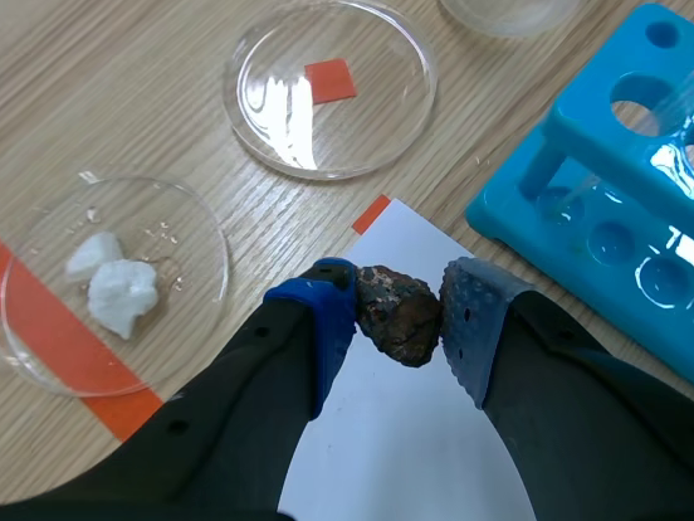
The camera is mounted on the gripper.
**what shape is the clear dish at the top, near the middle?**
It's round.

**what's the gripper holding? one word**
Rock

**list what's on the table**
Clear round dishes, white chunks in one of them, a white sheet, orange-red strips and a blue rack.

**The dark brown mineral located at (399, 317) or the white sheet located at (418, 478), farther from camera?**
The white sheet.

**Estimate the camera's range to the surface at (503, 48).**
0.225 meters.

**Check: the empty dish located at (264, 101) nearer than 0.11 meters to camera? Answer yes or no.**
No.

